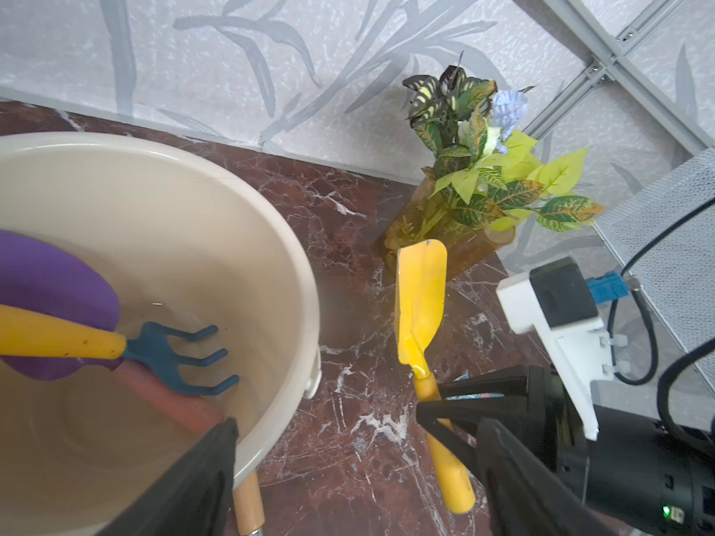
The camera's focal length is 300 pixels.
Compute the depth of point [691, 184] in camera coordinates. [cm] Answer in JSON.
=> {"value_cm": 51.0}
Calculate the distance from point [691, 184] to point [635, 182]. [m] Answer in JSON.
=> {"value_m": 0.099}
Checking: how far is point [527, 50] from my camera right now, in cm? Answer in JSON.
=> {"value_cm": 57.7}
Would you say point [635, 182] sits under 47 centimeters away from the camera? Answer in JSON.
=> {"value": false}
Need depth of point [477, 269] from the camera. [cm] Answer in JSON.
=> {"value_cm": 68.4}
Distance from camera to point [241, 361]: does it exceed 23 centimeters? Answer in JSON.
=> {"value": true}
